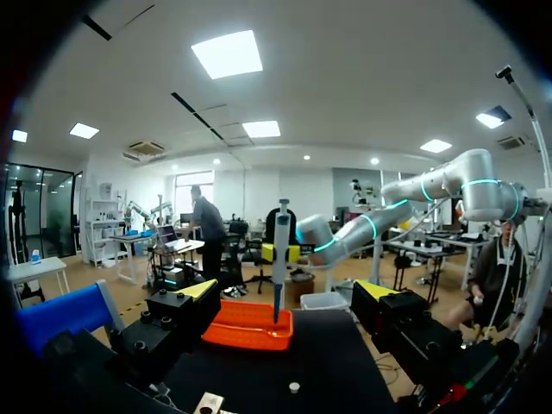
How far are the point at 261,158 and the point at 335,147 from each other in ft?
6.128

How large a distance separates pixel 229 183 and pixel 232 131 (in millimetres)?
2437

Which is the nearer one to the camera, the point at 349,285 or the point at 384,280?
the point at 349,285

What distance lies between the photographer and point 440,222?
3457mm

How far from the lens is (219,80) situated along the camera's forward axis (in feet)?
5.115

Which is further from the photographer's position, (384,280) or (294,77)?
(384,280)

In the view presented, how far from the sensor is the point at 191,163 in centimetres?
435.7

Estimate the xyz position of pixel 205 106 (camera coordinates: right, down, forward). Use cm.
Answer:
(-110.5, -152.9, 205.5)

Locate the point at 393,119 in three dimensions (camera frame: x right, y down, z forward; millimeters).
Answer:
(1744, -1546, 2258)

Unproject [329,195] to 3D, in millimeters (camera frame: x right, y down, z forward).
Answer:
(1305, -604, 5287)

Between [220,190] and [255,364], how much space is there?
5389mm

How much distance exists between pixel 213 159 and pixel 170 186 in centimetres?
241.8

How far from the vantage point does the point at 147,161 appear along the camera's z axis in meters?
3.699

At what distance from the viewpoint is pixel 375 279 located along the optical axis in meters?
2.161

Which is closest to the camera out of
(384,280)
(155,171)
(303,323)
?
(303,323)

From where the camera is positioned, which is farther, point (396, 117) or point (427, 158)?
point (427, 158)

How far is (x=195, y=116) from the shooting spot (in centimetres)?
223.7

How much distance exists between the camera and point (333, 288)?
2.272m

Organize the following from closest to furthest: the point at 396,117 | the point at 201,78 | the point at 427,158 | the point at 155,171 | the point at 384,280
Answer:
the point at 201,78, the point at 396,117, the point at 384,280, the point at 427,158, the point at 155,171

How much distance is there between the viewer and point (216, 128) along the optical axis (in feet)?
9.157

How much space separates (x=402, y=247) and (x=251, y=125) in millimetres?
2942

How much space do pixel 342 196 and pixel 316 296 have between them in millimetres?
4066

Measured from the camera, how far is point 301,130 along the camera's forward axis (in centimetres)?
308.9
